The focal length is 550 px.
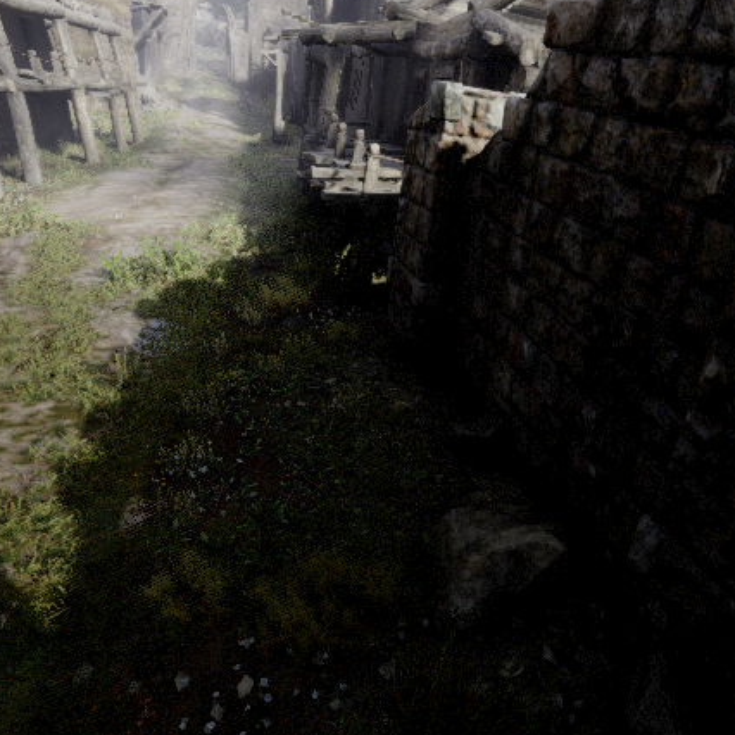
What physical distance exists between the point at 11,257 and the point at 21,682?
844cm

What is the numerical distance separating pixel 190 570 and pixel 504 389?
130 inches

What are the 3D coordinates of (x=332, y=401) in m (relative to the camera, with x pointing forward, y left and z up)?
(6.67, 0.38, -0.39)

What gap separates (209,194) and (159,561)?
14110mm

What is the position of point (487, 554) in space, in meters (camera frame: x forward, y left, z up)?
(4.21, -0.93, -1.42)

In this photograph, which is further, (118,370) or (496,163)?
(118,370)

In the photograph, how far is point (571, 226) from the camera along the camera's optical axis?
4393 mm

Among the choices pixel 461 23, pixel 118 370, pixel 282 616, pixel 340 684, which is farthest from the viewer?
pixel 461 23

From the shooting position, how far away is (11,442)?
550cm

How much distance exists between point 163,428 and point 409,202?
403cm

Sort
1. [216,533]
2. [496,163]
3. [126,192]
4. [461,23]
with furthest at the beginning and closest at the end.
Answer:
[126,192]
[461,23]
[496,163]
[216,533]

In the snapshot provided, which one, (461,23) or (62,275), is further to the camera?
(461,23)

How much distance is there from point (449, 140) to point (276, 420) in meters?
3.69

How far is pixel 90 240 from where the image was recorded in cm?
1146

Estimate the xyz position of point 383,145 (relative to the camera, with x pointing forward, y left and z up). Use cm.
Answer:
(1480, -50, 608)

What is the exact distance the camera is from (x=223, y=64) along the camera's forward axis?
6700 cm

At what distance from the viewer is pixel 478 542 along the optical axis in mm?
4518

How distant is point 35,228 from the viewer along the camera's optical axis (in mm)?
11054

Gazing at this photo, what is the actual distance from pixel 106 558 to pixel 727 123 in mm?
5107

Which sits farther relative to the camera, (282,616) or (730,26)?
(282,616)

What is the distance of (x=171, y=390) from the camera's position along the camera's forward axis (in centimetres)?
647

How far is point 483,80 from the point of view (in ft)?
34.2

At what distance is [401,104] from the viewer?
1484 cm
